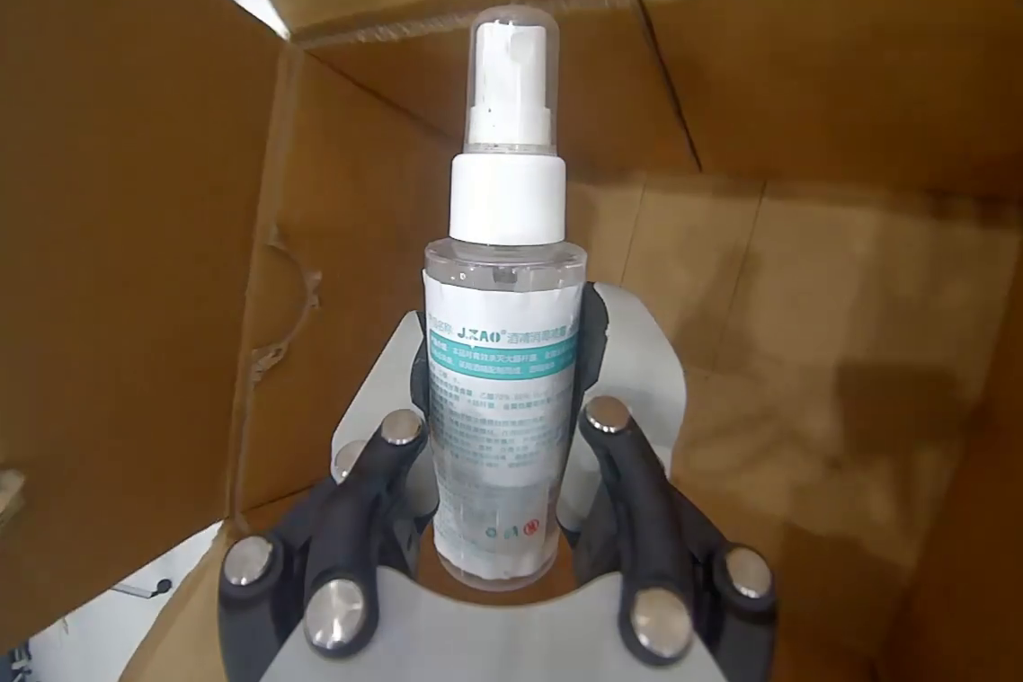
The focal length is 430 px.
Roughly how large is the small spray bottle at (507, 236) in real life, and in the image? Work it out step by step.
Actual size ≈ 14.3 cm
Opposite edges: (482, 588), (524, 6)
Apparent size = √((524 - 482)² + (588 - 6)²) = 584 px
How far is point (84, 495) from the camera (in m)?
0.13
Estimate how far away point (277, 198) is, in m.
0.18
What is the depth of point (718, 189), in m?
0.24
